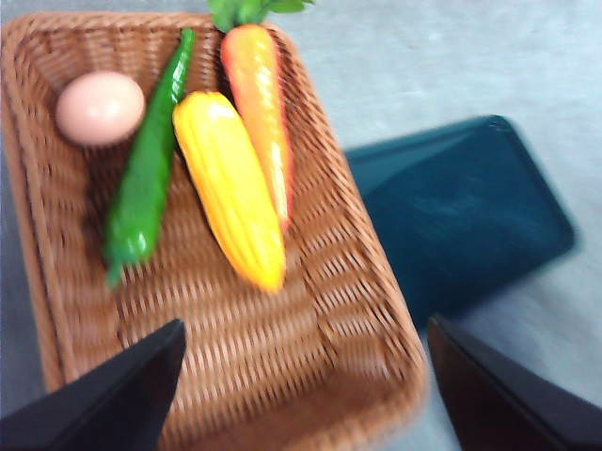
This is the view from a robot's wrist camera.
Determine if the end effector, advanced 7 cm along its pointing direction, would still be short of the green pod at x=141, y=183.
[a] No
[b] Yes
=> b
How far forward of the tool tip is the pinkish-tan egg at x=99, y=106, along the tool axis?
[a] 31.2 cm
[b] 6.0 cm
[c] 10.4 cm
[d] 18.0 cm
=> d
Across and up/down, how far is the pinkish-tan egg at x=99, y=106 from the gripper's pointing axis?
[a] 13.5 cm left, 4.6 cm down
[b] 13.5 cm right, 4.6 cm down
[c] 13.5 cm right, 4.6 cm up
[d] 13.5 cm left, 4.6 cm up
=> d
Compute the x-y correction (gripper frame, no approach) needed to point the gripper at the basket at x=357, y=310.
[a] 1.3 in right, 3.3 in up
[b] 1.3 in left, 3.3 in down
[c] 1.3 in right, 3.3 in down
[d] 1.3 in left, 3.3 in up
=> c
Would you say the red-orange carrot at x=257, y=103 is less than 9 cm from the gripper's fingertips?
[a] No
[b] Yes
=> a
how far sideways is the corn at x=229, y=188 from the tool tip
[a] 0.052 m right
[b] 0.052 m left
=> b
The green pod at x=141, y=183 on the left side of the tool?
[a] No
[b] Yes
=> b
